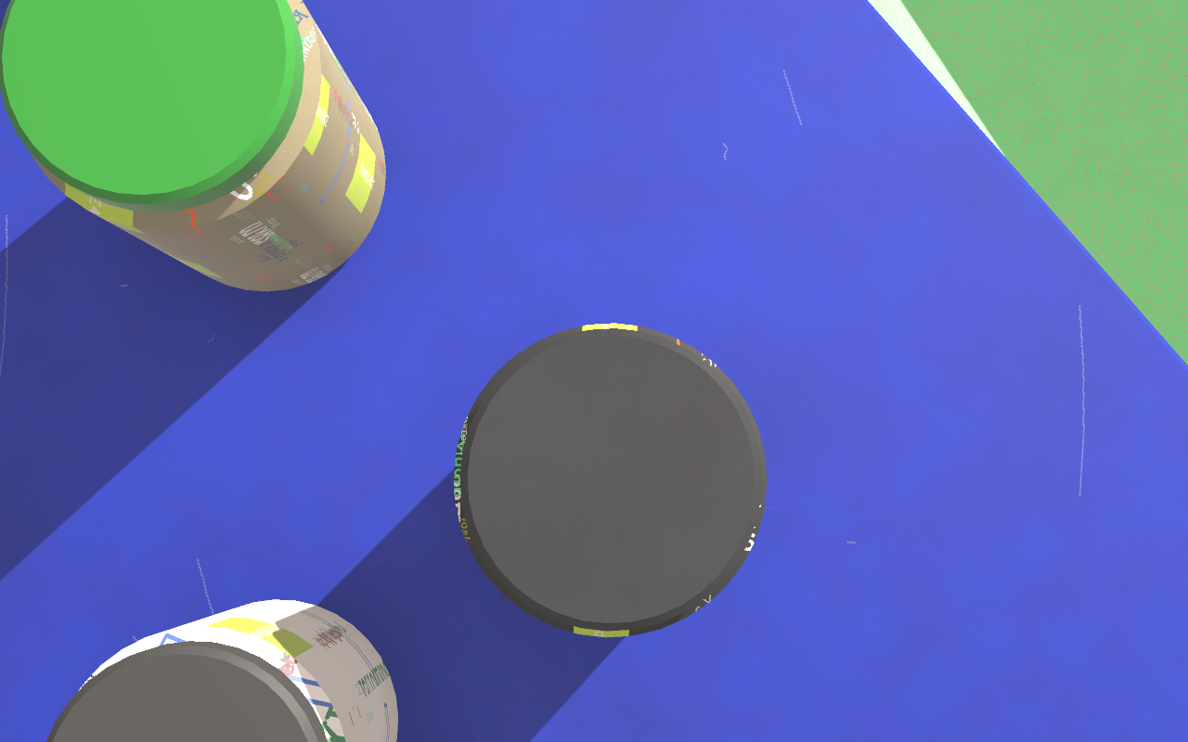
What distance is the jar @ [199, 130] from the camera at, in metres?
0.378

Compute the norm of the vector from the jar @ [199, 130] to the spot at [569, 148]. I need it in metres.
0.176

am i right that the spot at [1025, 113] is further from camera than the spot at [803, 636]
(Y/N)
Y.

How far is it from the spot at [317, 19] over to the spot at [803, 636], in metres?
0.267

